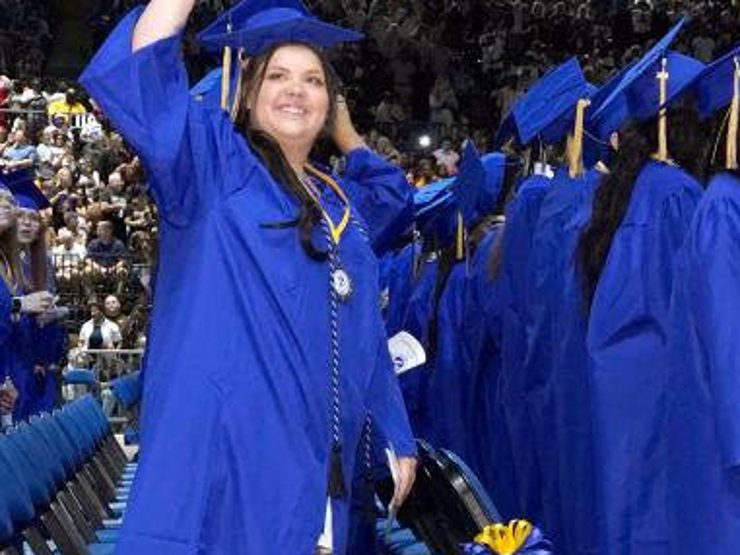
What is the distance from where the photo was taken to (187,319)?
3.72 m

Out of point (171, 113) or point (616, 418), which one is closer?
point (171, 113)

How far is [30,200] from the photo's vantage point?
7912mm

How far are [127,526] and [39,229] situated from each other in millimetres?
4367

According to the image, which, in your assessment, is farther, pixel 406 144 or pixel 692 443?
pixel 406 144

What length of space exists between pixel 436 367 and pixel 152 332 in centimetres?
375

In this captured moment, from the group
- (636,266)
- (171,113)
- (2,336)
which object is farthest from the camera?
(2,336)

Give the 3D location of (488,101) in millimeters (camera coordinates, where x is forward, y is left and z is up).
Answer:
(23956, -1528, 2263)

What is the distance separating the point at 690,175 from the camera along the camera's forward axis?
448cm

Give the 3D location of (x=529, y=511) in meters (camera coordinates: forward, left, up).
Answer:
(5.83, -0.50, -0.74)

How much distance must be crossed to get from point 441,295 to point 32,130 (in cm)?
1331

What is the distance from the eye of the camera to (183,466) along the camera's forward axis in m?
3.63

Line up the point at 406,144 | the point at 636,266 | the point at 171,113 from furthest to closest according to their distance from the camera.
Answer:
the point at 406,144, the point at 636,266, the point at 171,113

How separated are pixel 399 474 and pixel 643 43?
2234 cm

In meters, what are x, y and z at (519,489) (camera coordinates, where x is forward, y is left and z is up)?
(5.96, -0.48, -0.69)

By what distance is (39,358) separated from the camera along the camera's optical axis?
8118 mm

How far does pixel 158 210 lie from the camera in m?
3.93

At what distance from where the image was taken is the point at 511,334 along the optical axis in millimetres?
6081

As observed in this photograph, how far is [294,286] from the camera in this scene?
12.3 ft

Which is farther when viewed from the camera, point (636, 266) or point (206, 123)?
point (636, 266)

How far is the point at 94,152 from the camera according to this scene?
64.1ft

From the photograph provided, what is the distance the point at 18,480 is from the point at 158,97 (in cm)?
151

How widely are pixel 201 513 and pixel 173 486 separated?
0.08 meters
